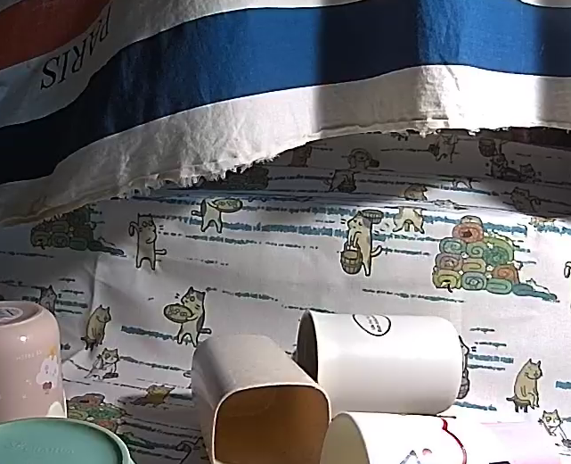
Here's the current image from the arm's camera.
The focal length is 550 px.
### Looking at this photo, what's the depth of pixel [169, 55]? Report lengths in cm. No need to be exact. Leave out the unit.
37

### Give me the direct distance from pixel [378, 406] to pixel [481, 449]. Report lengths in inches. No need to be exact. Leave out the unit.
6

